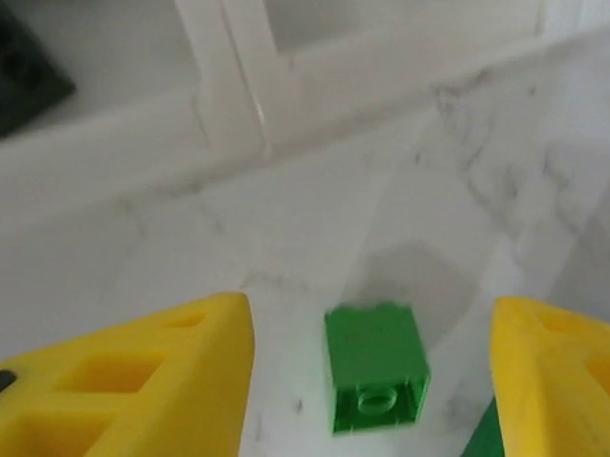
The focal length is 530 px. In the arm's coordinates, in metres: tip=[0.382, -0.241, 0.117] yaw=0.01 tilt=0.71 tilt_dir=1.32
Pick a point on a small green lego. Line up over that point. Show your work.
Small green lego: pixel (373, 365)
Where the gripper would land: (311, 282)
Error right in the image ≈ 0.018 m
Error up in the image ≈ -0.024 m
Image right, in the arm's axes = (cos(yaw), sin(yaw)) = (cos(0.01), sin(0.01)) = (1.000, 0.010)
Image up, in the arm's axes = (-sin(yaw), cos(yaw)) = (-0.010, 1.000)
Move = error right * image right + error up * image up = 0.018 * (1.000, 0.010) + (-0.024) * (-0.010, 1.000) = (0.018, -0.024) m
Goal = tip + move = (0.382, -0.241) + (0.018, -0.024) = (0.400, -0.265) m
Length of the move = sqrt(0.018^2 + (-0.024)^2) = 0.030 m
Lined up already (within 0.02 m)? 0.030 >= 0.02, so no
